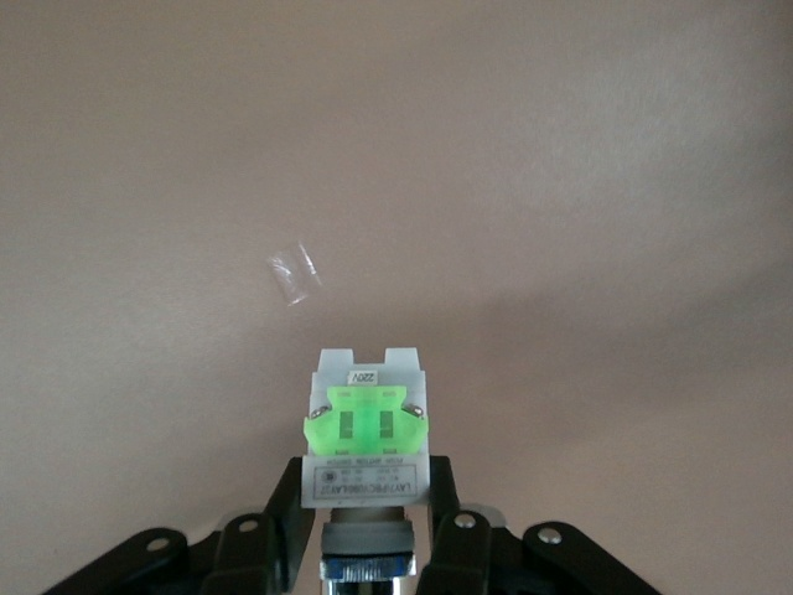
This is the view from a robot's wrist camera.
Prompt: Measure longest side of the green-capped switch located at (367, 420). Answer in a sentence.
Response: I'd say 3.6 cm.

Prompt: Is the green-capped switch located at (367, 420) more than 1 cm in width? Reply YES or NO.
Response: YES

